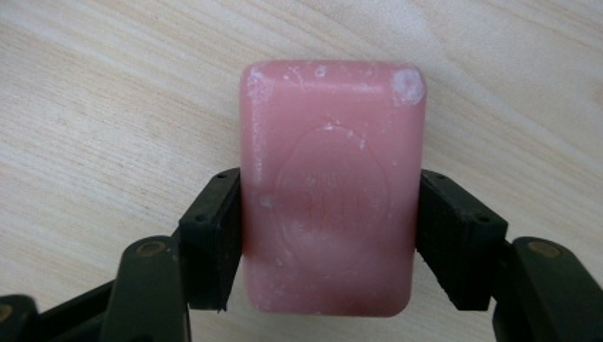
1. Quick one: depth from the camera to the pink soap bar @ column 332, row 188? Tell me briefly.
Maybe 0.079 metres.
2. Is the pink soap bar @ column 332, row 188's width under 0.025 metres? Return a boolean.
False
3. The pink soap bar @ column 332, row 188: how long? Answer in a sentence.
It comes to about 0.068 metres.
